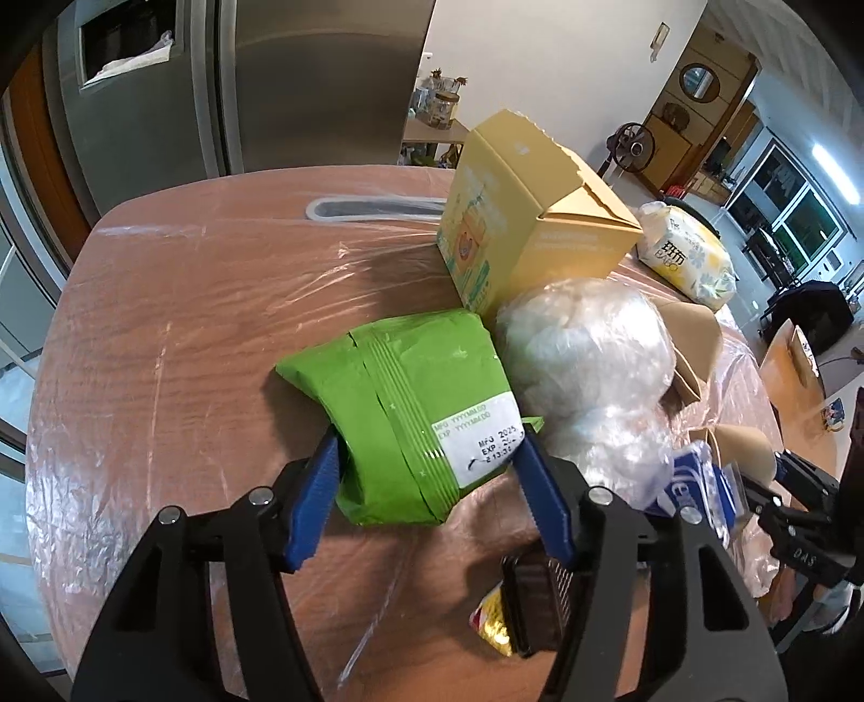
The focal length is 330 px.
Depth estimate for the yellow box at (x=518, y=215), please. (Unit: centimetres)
Approximately 12.7 centimetres.
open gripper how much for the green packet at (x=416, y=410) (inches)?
It measures about 2.4 inches.
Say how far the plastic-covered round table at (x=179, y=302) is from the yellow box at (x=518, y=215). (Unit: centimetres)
About 18.7 centimetres.
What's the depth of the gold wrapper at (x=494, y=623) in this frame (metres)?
It's 0.099 metres away.
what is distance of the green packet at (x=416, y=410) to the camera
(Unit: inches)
The green packet at (x=416, y=410) sits about 4.3 inches away.
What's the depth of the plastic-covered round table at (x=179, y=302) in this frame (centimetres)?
15.2 centimetres, roughly.
